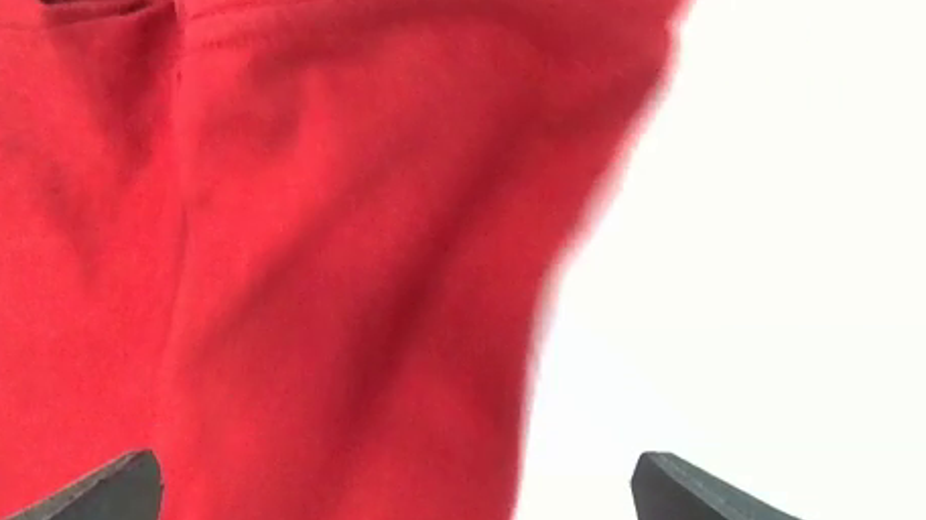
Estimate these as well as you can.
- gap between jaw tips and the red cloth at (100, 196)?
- ~133 millimeters
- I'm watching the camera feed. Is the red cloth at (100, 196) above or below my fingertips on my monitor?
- above
